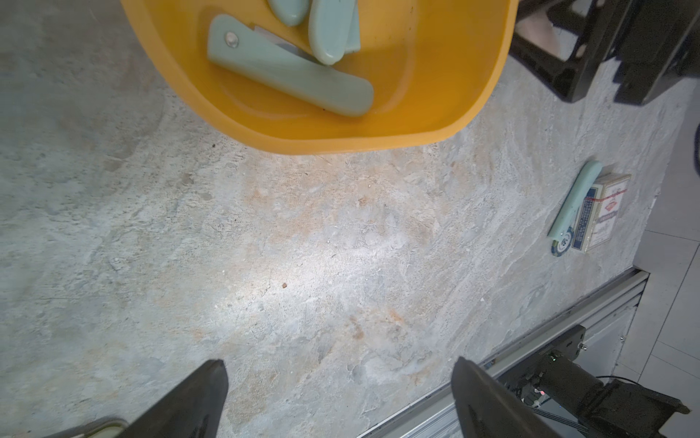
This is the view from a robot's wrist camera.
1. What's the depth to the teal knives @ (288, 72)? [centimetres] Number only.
13.7
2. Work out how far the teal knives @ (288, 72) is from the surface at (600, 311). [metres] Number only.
0.628
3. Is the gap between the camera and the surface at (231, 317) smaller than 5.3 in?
no
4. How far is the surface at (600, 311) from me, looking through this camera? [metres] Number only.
0.445
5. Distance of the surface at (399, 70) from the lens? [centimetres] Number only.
16.7
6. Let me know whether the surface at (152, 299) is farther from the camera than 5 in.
yes
